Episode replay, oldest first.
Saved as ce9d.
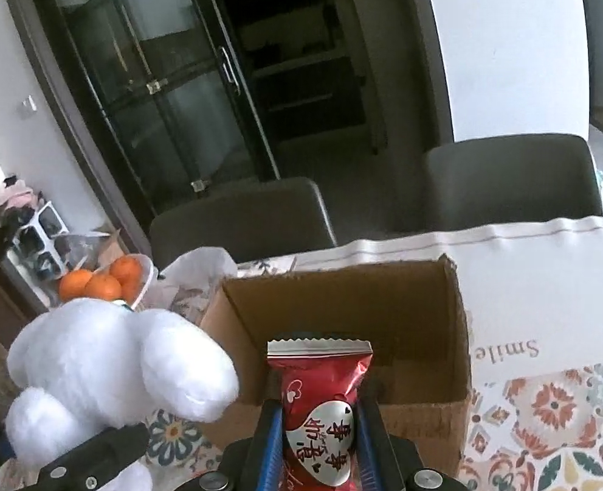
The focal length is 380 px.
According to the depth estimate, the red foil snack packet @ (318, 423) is 102 mm from the camera.
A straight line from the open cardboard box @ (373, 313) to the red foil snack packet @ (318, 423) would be 269 mm long.
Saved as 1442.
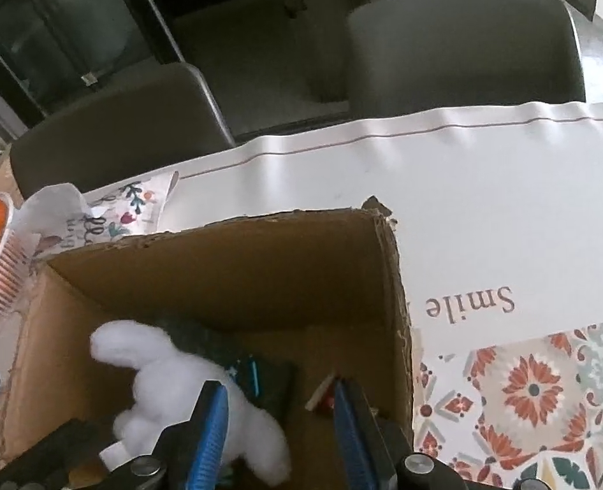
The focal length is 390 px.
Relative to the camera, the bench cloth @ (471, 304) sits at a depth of 309 mm.
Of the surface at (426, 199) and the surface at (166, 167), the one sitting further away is the surface at (166, 167).
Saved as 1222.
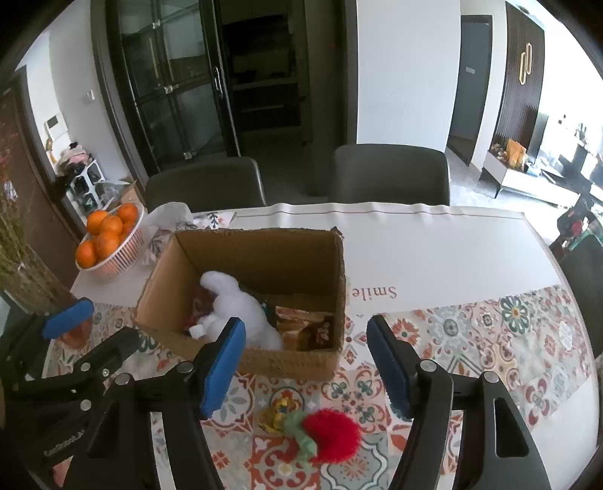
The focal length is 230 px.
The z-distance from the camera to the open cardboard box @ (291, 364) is 209 mm.
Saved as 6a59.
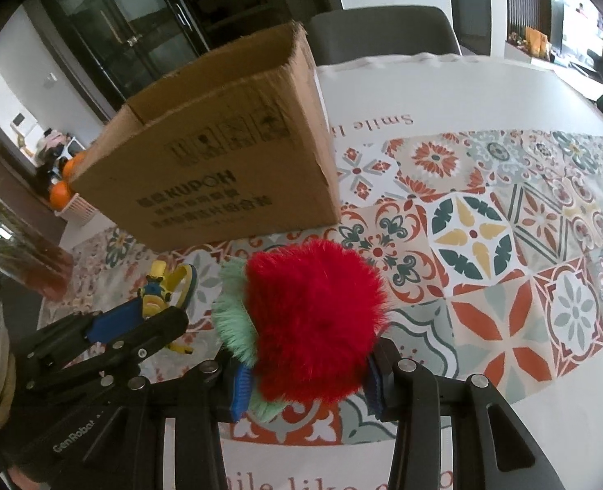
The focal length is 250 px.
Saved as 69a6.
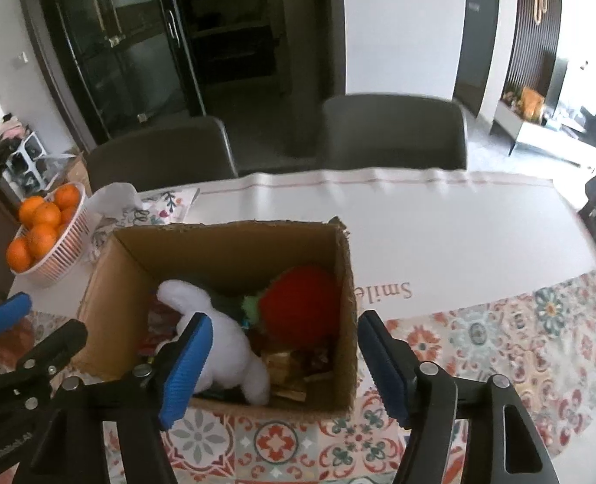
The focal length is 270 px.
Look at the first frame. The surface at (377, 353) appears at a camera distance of 397 mm.
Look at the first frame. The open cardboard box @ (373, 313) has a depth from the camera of 362 mm.
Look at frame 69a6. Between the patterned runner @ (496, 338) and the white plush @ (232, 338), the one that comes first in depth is the white plush.
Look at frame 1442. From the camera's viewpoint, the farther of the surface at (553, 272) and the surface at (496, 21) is the surface at (496, 21).
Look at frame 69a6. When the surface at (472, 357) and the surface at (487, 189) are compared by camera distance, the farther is the surface at (487, 189).
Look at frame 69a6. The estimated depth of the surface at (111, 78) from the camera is 989 mm.
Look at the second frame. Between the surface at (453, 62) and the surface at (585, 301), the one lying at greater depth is the surface at (453, 62).
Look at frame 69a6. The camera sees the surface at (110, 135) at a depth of 1274 mm.
